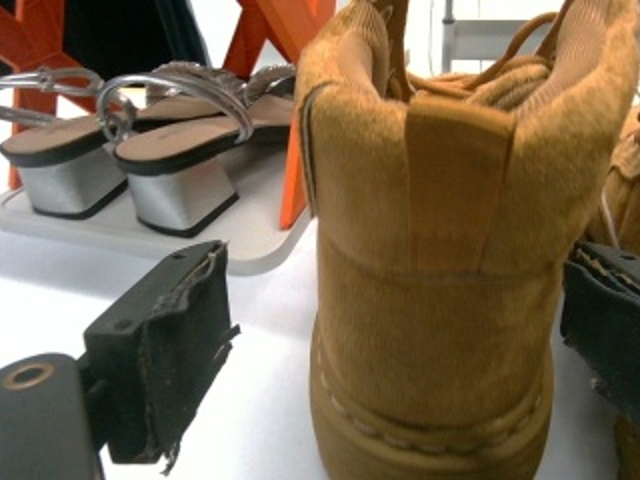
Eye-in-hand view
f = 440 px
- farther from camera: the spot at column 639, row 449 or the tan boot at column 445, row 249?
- the spot at column 639, row 449
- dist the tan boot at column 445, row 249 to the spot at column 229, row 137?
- 22.6 cm
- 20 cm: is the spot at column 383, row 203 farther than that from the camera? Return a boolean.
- false
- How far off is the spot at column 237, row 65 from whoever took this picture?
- 46.2 cm
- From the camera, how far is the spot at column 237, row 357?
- 21.4 cm
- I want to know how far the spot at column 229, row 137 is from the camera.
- 27.8 cm
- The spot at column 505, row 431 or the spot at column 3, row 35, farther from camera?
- the spot at column 3, row 35
